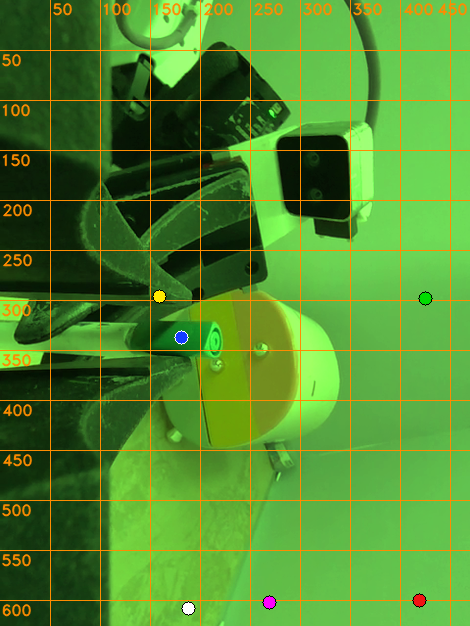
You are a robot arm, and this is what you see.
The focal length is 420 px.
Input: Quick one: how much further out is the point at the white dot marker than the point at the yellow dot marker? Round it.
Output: about 46 centimetres
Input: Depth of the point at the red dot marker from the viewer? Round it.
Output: about 53 centimetres
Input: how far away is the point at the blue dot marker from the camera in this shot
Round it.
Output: about 14 centimetres
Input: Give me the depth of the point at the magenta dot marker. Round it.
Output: about 63 centimetres
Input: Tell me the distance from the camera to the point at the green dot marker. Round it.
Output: about 72 centimetres
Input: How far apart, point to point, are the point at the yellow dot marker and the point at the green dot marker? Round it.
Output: about 69 centimetres
